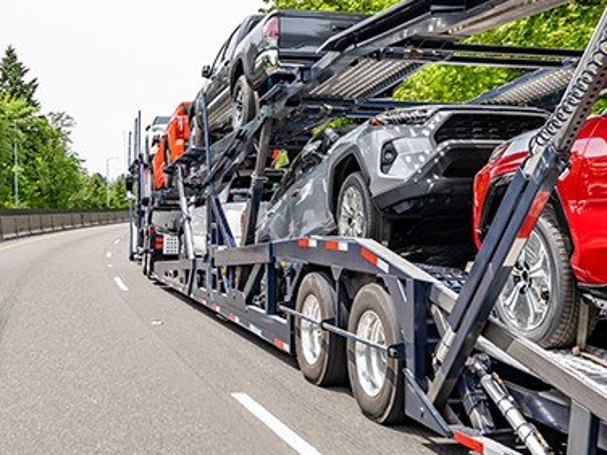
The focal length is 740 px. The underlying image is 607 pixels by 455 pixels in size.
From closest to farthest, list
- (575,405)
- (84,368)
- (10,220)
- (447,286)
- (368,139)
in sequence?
(575,405) → (447,286) → (368,139) → (84,368) → (10,220)

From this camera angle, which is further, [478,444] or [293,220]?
[293,220]

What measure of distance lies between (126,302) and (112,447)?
7.20 meters

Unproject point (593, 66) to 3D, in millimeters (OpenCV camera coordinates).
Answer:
(1145, -634, 2918)

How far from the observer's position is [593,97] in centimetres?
298

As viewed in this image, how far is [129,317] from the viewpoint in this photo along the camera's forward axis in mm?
9862

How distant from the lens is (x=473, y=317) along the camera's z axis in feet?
12.2

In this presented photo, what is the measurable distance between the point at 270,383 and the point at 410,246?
1.62 metres

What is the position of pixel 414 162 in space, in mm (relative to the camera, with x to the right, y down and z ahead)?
(750, -442, 5017)

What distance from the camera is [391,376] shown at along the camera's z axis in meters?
4.58

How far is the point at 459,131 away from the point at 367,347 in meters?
1.62

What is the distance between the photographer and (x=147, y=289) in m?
13.5

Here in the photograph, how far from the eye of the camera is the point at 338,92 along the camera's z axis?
709 cm

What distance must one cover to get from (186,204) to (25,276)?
17.9 ft

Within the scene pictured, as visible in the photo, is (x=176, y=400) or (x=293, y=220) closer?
(x=176, y=400)

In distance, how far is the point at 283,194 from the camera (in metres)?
7.34

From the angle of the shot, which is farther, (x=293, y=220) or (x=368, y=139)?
(x=293, y=220)

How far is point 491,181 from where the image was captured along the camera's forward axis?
4.23 meters

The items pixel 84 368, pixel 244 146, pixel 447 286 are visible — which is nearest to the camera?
pixel 447 286

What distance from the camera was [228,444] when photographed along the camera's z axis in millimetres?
4469

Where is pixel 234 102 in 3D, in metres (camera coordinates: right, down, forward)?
(-0.86, -1.57, 9.35)

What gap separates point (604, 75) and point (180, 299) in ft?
32.4

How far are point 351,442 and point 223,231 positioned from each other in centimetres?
485
